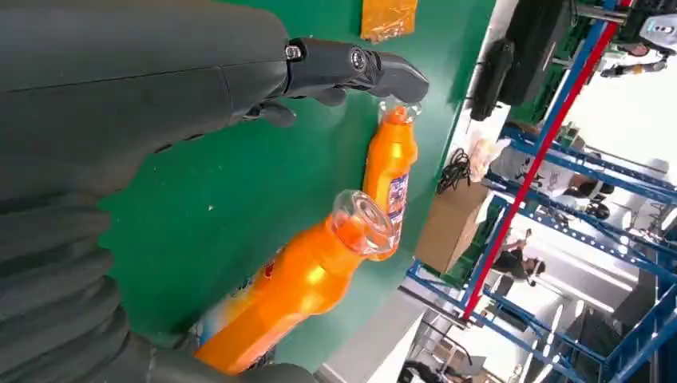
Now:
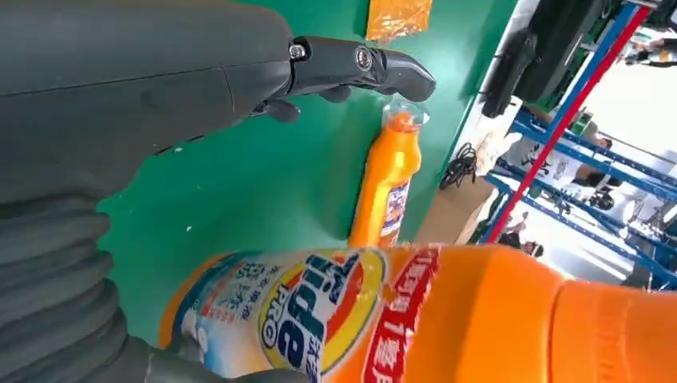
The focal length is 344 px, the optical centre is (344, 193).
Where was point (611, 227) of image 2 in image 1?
[611, 234]
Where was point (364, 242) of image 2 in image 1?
hidden
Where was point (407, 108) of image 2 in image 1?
[402, 103]
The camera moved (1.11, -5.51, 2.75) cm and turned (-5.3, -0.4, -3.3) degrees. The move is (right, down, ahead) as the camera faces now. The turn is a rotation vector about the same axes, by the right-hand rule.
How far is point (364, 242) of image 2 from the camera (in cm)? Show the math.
Same point in image 1: hidden, so can't triangulate
Depth ≈ 51.8 cm
